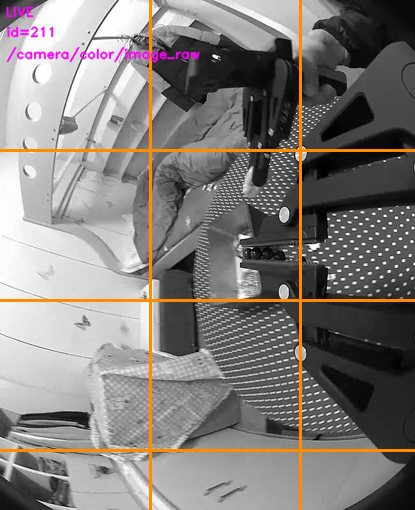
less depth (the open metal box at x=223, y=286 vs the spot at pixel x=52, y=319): open metal box at x=223, y=286
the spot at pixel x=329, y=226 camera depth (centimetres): 22
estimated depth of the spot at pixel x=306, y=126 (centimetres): 27
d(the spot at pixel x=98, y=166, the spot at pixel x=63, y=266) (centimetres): 124
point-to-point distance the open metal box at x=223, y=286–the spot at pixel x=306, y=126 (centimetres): 34
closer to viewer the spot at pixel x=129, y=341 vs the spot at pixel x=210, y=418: spot at pixel x=210, y=418
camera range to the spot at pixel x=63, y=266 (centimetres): 138
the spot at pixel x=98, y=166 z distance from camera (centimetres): 191
